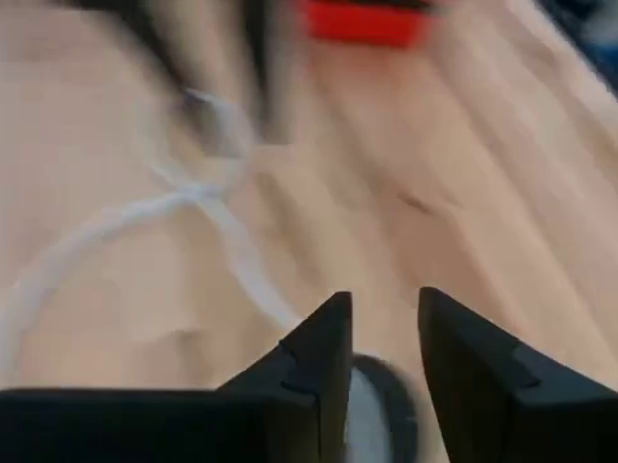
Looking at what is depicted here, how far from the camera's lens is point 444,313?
0.085 m

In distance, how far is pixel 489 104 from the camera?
12.48 inches

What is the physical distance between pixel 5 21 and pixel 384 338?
366 millimetres

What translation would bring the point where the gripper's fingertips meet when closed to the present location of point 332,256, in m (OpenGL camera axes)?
(-0.007, 0.005, -0.144)

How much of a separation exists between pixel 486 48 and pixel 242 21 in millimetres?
274

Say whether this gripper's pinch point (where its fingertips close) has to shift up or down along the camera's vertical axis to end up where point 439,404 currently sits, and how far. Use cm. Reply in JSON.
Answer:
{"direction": "down", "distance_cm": 1.8}

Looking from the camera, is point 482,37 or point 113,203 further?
point 482,37

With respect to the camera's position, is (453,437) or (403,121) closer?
(453,437)

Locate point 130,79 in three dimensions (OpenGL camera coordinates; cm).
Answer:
(-12.8, 11.1, -31.7)

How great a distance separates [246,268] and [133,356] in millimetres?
73

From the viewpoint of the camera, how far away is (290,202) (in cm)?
26.9

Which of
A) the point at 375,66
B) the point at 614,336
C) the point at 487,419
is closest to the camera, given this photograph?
the point at 487,419

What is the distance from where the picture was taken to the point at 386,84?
32.4 cm

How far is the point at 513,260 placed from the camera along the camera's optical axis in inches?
9.95

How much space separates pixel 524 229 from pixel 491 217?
2.3 centimetres

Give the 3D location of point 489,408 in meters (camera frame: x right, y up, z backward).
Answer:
(0.029, -0.028, -0.063)

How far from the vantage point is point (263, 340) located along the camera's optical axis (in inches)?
8.94

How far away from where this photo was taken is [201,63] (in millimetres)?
327

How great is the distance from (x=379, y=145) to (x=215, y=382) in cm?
18.5

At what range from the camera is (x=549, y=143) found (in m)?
0.300

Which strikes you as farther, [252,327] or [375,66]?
[375,66]

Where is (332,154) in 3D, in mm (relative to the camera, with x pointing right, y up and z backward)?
(17, 53, -289)

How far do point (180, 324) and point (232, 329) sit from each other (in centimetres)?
2.8

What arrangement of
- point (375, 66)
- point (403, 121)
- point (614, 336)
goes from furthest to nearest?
point (375, 66), point (403, 121), point (614, 336)

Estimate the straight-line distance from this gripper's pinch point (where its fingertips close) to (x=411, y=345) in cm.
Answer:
13.1

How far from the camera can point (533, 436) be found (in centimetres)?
5.1

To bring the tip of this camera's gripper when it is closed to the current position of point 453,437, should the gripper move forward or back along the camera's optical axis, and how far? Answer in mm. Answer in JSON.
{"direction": "back", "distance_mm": 28}
